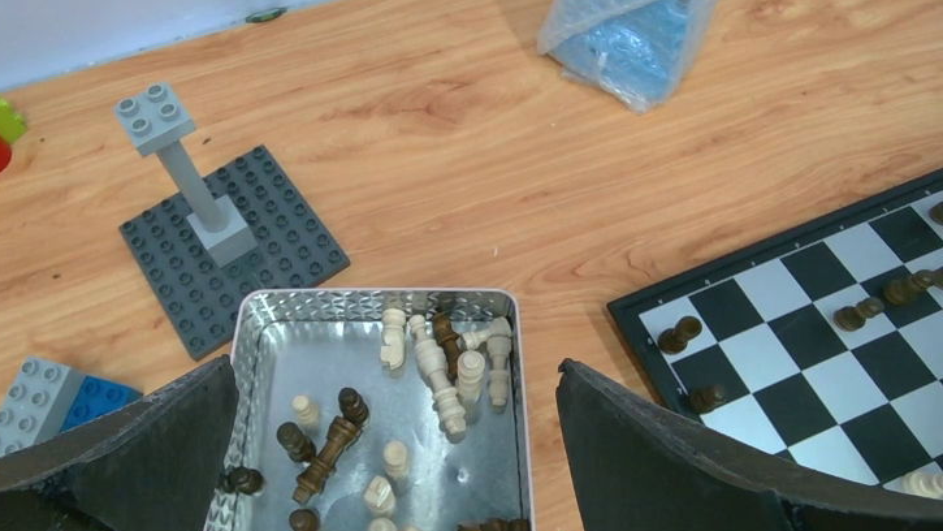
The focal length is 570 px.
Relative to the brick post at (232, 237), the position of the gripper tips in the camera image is lower.
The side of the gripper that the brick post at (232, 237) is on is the left.
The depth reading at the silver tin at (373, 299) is 14.2 inches.
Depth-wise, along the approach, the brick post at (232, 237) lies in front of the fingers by 7.7 inches.
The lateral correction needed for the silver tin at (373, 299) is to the left.
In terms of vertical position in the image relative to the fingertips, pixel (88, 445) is further down.
